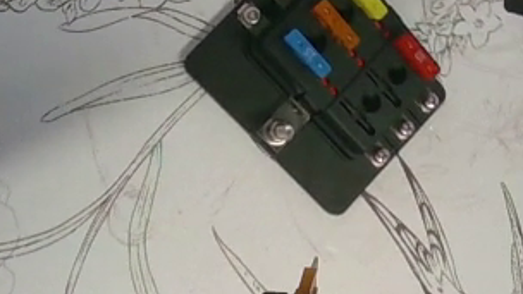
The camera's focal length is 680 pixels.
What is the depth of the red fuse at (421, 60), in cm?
25.7
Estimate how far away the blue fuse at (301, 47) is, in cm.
23.1
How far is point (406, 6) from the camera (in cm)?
27.2
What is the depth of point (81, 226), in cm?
24.5
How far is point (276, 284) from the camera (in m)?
0.272
